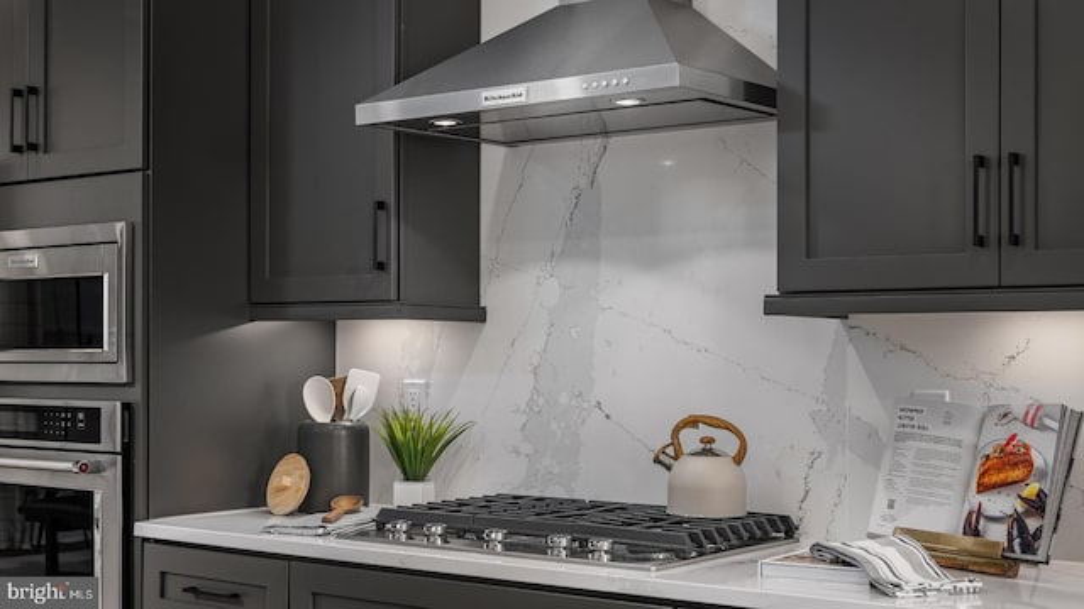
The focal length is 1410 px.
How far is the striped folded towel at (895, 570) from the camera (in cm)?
236.9
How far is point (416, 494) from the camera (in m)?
3.52
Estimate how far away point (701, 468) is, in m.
2.96
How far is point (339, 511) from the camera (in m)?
3.43
